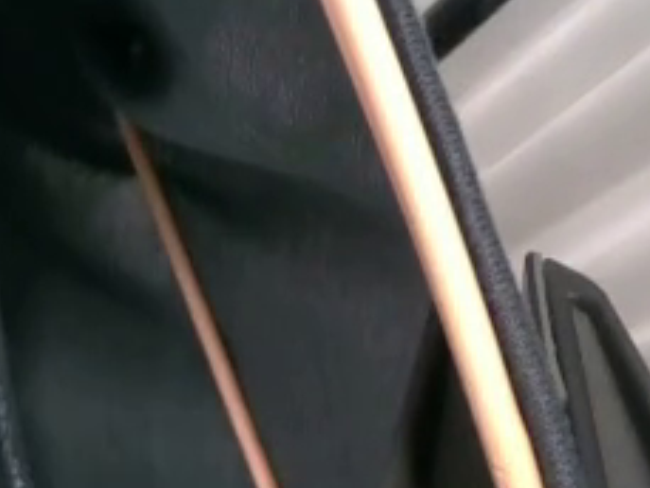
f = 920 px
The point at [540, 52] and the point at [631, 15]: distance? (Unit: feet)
My estimate is 0.7 ft.
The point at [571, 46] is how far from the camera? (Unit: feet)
I'd say 5.1 ft.
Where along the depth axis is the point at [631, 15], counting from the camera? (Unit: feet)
4.8 ft, roughly.
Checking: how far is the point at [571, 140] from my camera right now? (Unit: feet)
4.9 ft from the camera.
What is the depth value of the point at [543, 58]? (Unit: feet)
The point at [543, 58] sits about 5.3 ft away.
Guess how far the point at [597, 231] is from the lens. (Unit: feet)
I'd estimate 4.8 ft.
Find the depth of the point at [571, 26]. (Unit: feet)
About 5.2 ft.
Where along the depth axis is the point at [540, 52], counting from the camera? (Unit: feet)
The point at [540, 52] sits about 5.4 ft away.
